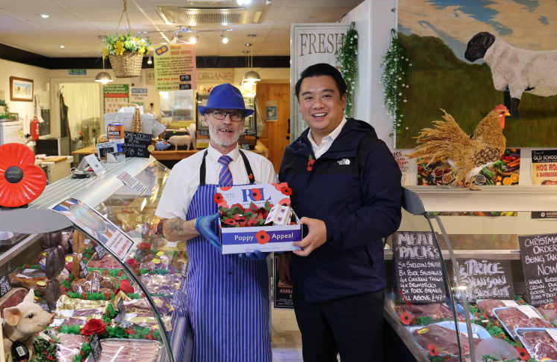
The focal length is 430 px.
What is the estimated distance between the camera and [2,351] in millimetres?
1119

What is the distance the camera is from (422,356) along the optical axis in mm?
1830

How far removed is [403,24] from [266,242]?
3411mm

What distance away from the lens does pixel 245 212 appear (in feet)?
5.35

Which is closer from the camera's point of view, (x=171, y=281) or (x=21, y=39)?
(x=171, y=281)

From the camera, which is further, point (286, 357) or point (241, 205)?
point (286, 357)

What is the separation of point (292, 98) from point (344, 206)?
10.3 feet

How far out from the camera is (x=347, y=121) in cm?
198

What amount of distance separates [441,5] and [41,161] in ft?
24.6

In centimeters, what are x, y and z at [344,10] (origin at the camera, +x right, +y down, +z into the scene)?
(99, -254, 644)

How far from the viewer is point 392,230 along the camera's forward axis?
69.6 inches

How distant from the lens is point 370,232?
170 centimetres

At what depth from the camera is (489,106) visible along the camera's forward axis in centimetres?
429

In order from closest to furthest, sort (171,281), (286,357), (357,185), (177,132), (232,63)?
1. (357,185)
2. (171,281)
3. (286,357)
4. (177,132)
5. (232,63)

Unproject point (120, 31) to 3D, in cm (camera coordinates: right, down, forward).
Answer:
(-288, -274, 782)

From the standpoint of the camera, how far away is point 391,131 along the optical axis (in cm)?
434

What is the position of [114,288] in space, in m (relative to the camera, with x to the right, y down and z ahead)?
(-0.82, 0.54, 2.13)

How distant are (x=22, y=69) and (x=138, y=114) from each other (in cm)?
903

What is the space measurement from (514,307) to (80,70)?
12.9m

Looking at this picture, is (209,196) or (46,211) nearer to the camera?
(46,211)

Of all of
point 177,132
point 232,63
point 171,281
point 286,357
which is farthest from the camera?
point 232,63

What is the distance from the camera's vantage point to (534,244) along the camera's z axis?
7.01 ft

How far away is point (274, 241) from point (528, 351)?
125 centimetres
